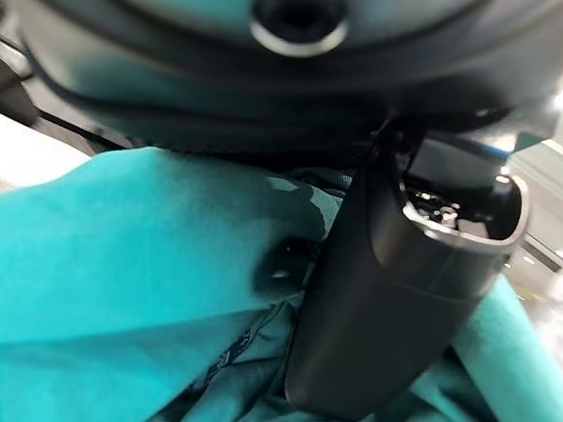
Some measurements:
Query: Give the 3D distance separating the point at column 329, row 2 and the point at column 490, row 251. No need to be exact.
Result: 54 millimetres
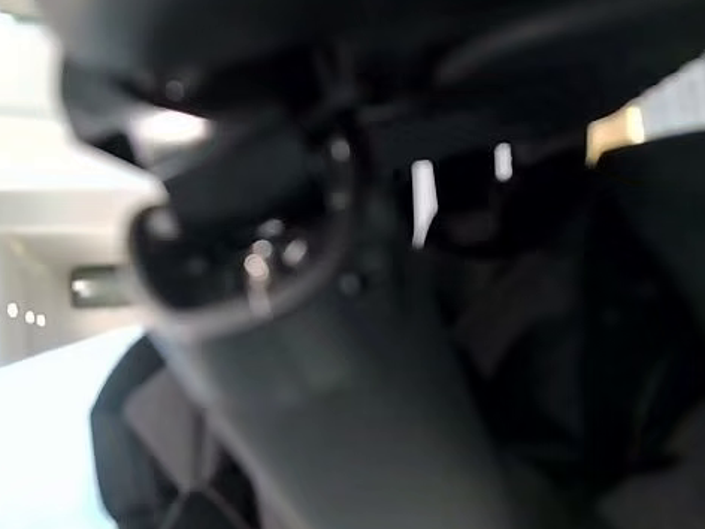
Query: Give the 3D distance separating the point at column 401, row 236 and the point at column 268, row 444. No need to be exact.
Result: 43 millimetres
